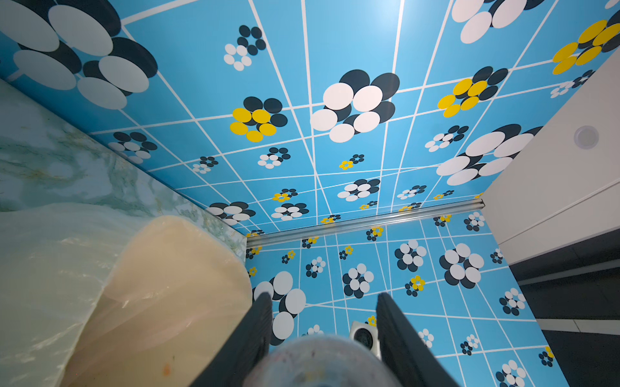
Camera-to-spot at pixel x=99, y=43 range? From where the picture was taken, the spot at pixel x=99, y=43 is about 11.4 inches away.
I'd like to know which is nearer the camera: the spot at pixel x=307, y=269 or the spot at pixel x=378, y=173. Of the spot at pixel x=307, y=269 and the spot at pixel x=378, y=173, the lower depth value goes to the spot at pixel x=378, y=173.
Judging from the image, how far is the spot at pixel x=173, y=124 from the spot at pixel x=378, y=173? The spot at pixel x=173, y=124 and the spot at pixel x=378, y=173 are 19.5 inches apart.
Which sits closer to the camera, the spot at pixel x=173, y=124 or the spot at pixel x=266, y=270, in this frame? Between the spot at pixel x=266, y=270 and the spot at pixel x=173, y=124, the nearer to the camera turns out to be the spot at pixel x=173, y=124.
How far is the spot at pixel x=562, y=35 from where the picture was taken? The camera sees the spot at pixel x=562, y=35 at a depth of 13.6 inches.
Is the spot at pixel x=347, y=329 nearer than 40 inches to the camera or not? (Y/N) Y
